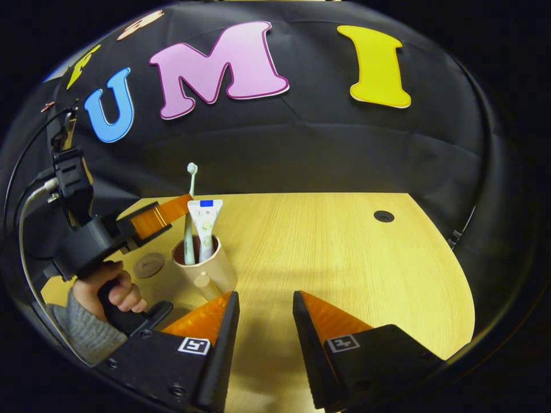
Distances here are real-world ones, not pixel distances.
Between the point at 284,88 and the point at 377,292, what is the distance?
0.497m

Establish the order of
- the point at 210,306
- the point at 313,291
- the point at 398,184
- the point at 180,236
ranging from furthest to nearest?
the point at 398,184, the point at 180,236, the point at 313,291, the point at 210,306

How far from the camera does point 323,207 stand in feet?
1.537

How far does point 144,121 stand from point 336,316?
68.1cm

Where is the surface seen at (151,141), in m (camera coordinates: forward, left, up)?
(0.478, 0.409, 0.252)

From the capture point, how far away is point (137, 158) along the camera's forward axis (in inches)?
20.86

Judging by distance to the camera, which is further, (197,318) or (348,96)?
(348,96)

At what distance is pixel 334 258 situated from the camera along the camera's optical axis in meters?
0.303

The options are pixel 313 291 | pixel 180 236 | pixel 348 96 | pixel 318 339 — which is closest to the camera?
pixel 318 339

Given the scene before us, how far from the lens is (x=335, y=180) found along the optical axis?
0.512 metres

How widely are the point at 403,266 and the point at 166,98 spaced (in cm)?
71.7

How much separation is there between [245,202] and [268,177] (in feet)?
0.361

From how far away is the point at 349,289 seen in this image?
23.8 centimetres

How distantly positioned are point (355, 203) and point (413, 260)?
0.801 feet

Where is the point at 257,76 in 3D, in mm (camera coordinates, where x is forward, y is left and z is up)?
(329, 33, 351)

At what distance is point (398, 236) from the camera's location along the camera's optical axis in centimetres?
32.0

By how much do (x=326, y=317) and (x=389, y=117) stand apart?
19.53 inches

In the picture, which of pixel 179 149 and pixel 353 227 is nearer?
pixel 353 227

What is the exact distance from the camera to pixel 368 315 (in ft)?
0.614

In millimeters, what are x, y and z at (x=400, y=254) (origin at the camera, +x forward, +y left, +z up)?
(276, -236, -99)

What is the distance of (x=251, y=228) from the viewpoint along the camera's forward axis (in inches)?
16.78

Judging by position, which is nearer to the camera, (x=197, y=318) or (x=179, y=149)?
(x=197, y=318)

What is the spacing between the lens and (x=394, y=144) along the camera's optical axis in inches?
15.56
